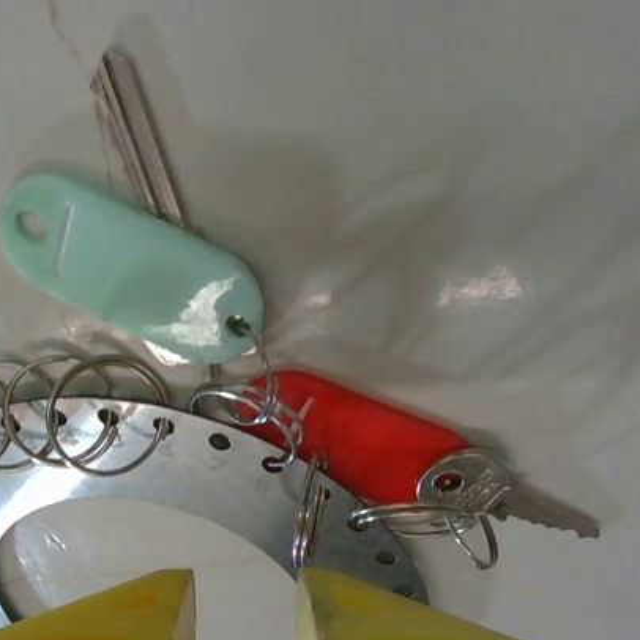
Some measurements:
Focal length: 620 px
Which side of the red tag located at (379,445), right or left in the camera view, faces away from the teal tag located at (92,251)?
right
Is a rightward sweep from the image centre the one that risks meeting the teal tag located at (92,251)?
no
